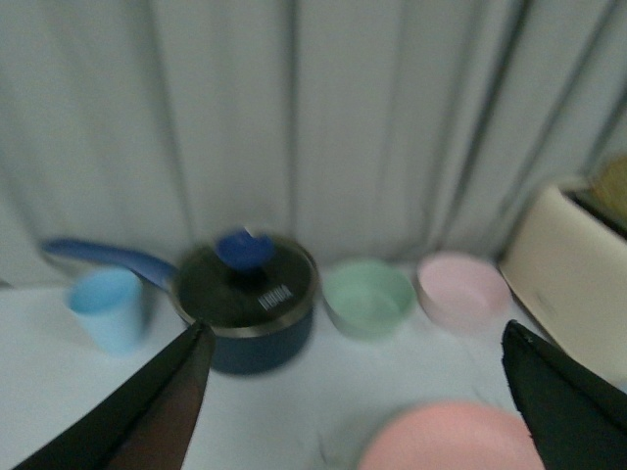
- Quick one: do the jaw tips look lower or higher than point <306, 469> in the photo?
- Higher
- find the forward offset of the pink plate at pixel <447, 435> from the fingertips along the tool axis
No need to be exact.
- 6 inches
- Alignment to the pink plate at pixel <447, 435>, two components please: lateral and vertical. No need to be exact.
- Right by 5 inches; down by 11 inches
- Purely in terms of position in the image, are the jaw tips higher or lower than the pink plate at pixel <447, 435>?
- Higher
